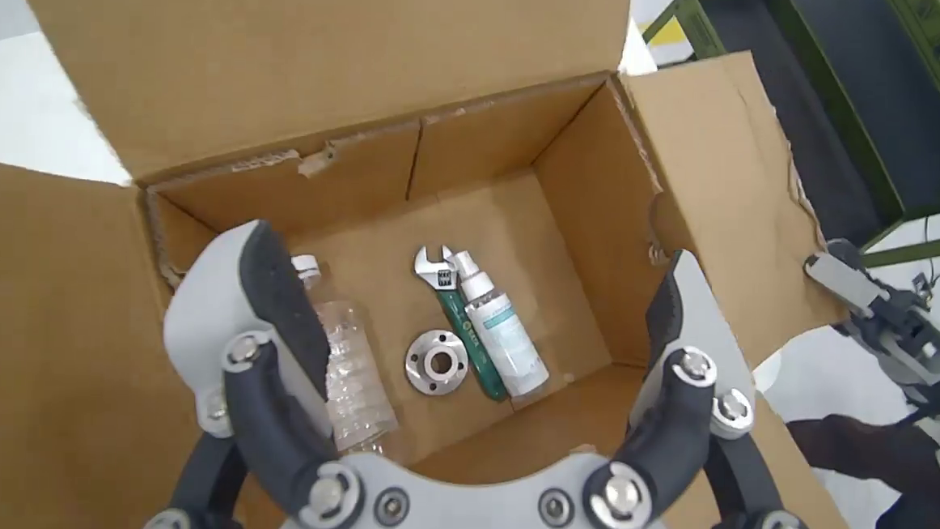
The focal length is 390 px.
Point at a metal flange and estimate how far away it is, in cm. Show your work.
Position in the image: (438, 361)
Endpoints: (420, 333), (451, 392)
Size in pixels = sqrt((451 - 420)**2 + (392 - 333)**2) = 67 px
Real size ~ 5.8 cm
Distance = focal length * real size / size in pixels = 390 * 5.8 / 67 = 33.8 cm
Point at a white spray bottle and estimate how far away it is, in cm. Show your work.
Position in the image: (502, 339)
Endpoints: (459, 252), (533, 392)
Size in pixels = sqrt((533 - 459)**2 + (392 - 252)**2) = 158 px
Real size ~ 13.5 cm
Distance = focal length * real size / size in pixels = 390 * 13.5 / 158 = 33.3 cm
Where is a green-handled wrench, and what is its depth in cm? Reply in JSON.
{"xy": [467, 339], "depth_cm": 35.0}
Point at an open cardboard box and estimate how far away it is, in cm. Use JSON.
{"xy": [323, 6], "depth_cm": 17.8}
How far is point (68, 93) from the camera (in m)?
0.321
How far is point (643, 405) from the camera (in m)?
0.085
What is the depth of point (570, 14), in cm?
24.1
